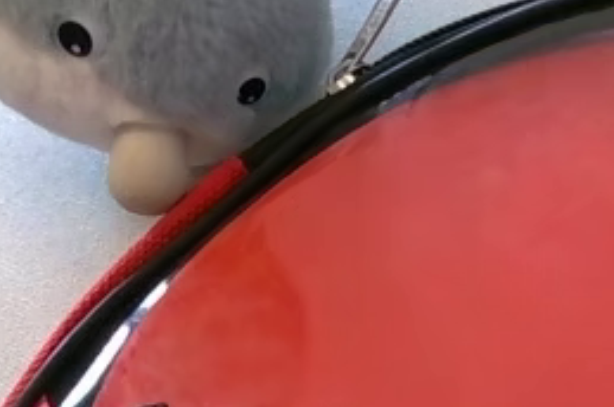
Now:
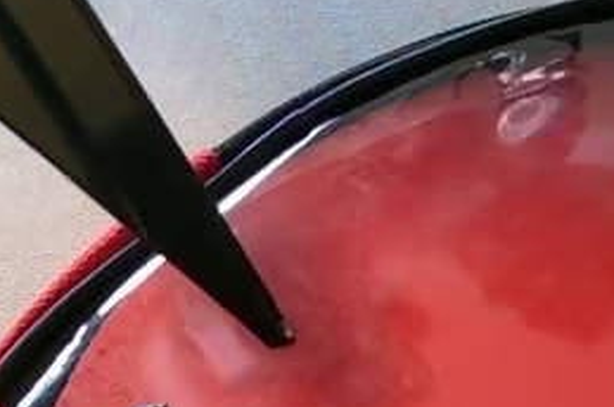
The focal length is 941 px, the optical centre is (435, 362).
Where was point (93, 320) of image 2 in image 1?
[132, 319]
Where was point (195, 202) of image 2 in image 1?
moved
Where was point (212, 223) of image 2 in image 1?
moved
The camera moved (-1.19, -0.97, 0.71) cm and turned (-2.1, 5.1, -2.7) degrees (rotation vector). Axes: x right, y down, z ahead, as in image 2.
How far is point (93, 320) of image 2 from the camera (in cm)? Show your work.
In image 1: (132, 319)
Lens distortion: small
Without the rotation = (132, 319) rotated by (2.1, -5.1, 2.7) degrees = (39, 266)
Parallax in x = 39 - 93 = -54 px
Pixels from centre = 39 - 435 = -396 px
Depth = (focal length * move right - pixels from centre * move ahead) / parallax = (941 * (-1.19) - (-396) * 0.71) / (-54) = (-1119.79 - (-281.16)) / (-54) = -838.63 / (-54) = 15.5 cm
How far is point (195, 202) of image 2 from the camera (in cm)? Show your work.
In image 1: it moved, so can't triangulate
Depth by eye: about 12.8 cm
